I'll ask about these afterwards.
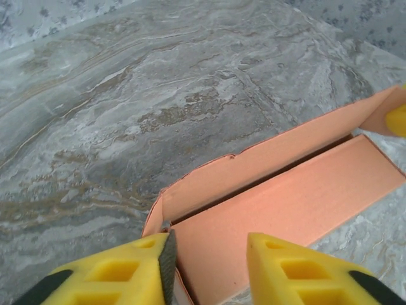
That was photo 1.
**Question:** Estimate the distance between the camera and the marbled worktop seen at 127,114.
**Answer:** 29.0 centimetres

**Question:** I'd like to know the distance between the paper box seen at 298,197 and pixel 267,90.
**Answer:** 25.7 centimetres

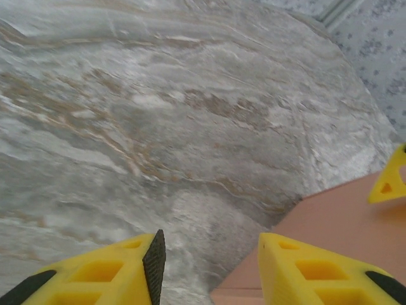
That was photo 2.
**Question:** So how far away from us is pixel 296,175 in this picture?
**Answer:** 29.5 centimetres

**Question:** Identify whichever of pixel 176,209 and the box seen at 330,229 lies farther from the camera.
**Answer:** pixel 176,209

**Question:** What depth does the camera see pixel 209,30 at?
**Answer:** 33.9 centimetres

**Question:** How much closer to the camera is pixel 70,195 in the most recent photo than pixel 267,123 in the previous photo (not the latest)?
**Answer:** 15.6 centimetres

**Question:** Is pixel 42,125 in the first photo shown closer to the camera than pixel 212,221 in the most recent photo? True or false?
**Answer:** false

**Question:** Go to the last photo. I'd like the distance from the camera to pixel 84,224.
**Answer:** 16.5 centimetres

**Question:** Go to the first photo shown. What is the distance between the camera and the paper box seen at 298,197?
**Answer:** 13.5 centimetres

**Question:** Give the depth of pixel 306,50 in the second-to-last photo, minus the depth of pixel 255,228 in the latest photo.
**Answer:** 21.8 centimetres

